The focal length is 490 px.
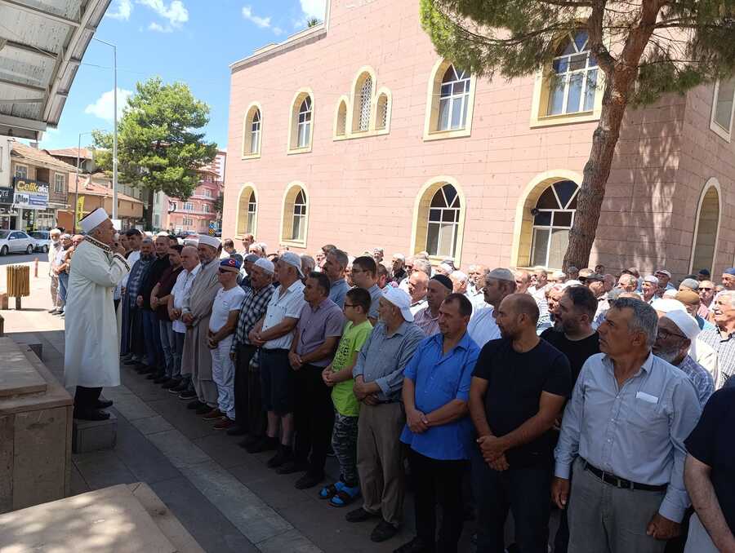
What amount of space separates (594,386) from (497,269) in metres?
1.87

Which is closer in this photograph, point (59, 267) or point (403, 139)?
point (59, 267)

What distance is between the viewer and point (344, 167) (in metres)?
17.9

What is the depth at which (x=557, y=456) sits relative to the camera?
9.07 feet

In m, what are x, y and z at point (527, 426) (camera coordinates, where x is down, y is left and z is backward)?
(0.84, -0.89, -2.76)

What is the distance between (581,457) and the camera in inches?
103

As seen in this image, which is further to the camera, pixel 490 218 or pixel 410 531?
pixel 490 218

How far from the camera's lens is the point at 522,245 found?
12.5 metres

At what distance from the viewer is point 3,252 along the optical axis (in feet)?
92.6

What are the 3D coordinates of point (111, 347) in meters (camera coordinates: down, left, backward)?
(0.68, 2.43, -4.66)

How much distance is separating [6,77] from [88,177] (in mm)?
56652

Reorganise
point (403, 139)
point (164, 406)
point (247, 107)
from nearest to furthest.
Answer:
1. point (164, 406)
2. point (403, 139)
3. point (247, 107)

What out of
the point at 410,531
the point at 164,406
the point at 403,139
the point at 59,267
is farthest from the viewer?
the point at 403,139

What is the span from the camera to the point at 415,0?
1544 centimetres

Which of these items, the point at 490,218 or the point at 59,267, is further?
the point at 490,218

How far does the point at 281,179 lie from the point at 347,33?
20.8ft

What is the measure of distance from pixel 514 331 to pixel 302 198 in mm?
18464

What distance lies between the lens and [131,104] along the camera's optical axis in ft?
123

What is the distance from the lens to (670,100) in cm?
1027

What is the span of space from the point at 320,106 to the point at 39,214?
110ft

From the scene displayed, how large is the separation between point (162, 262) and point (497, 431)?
18.3 ft

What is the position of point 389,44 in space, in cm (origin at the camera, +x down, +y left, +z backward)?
(-764, -74, -1619)

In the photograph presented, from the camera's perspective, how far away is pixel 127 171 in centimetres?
3769
